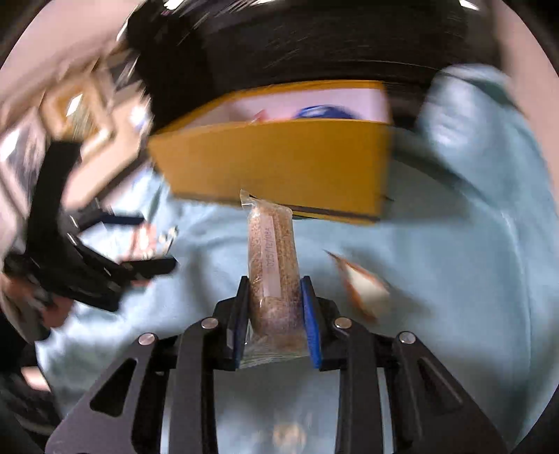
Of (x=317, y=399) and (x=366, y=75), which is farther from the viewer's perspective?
(x=366, y=75)

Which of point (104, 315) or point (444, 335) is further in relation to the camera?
point (104, 315)

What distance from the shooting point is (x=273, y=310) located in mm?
106

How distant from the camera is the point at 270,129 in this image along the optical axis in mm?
183

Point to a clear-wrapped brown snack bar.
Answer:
[273, 258]

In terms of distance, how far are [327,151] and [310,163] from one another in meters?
0.024

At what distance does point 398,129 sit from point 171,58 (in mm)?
582

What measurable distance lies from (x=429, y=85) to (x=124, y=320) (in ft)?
2.084

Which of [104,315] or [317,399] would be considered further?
[104,315]

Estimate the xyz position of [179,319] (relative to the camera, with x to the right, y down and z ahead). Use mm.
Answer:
(-106, 99, 200)

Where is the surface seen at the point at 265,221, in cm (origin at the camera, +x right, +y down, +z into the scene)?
(-0.9, -0.5, 15.0)

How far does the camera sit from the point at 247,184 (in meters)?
0.251

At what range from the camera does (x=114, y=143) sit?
2358mm

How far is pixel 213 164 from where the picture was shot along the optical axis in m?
0.249

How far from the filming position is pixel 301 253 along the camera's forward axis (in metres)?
0.230

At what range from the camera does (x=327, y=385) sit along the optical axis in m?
0.132

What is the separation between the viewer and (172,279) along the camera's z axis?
0.791 feet

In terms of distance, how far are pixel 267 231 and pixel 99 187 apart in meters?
3.474
